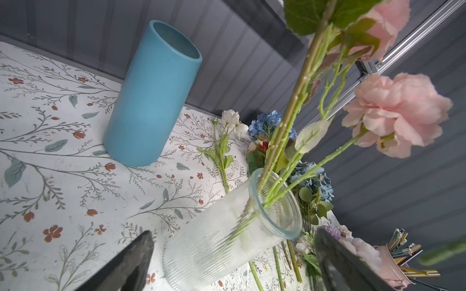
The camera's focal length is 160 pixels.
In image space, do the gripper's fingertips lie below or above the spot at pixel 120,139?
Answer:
below
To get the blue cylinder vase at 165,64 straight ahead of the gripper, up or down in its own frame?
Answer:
up
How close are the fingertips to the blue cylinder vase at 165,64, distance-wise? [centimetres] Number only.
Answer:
19.2
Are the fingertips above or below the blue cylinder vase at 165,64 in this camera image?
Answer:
below
